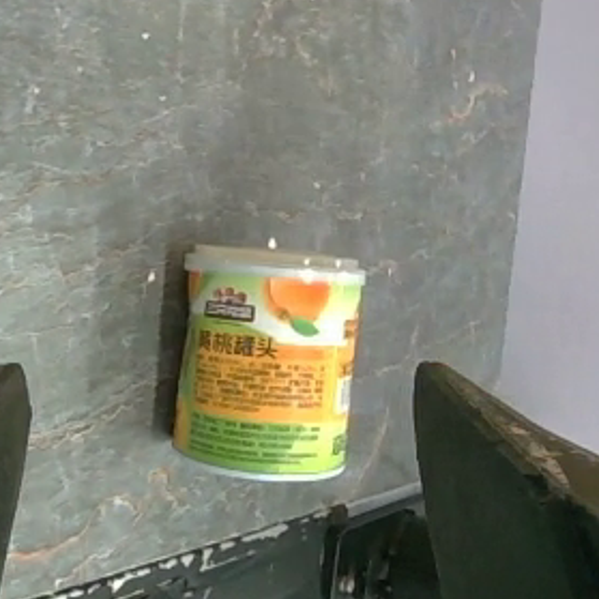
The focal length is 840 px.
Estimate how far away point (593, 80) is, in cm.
83.1
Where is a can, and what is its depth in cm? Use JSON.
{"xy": [263, 415], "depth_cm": 32.4}
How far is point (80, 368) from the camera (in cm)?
31.8
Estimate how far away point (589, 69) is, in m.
0.834
